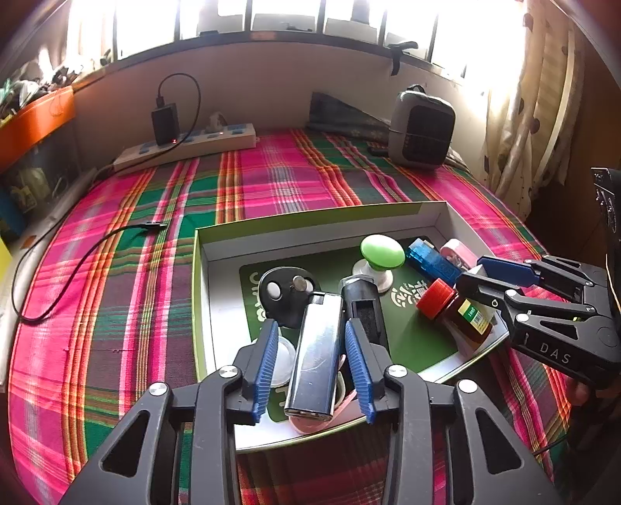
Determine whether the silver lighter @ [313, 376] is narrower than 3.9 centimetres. yes
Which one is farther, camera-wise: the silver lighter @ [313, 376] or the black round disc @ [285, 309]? the black round disc
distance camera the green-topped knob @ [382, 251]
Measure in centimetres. around 16.4 centimetres
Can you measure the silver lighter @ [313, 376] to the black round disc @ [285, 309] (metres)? around 0.044 metres
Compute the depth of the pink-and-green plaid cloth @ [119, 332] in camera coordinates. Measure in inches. around 5.2 inches
